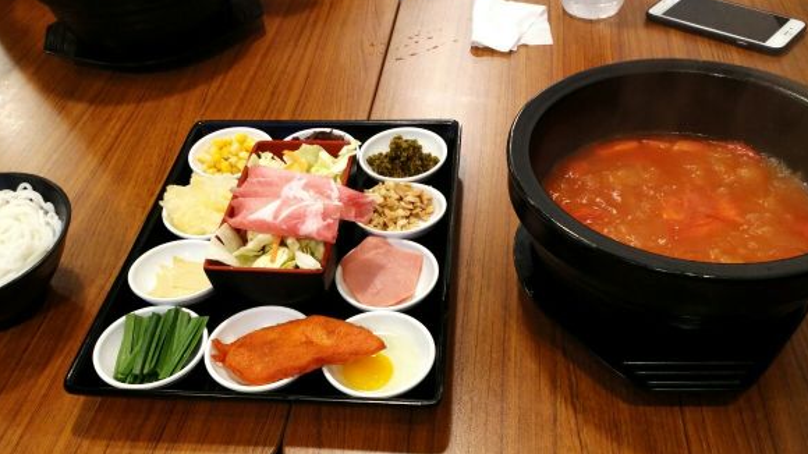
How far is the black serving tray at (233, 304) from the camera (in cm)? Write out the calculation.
Edges: (70, 363), (447, 363)
Physical size ≈ 30.0 cm
Apparent size = 447 − 70 = 377 px
Focal length ≈ 760 px
Distance from the camera = focal length × physical size / apparent size = 760 × 30.0 / 377 = 60.5 cm
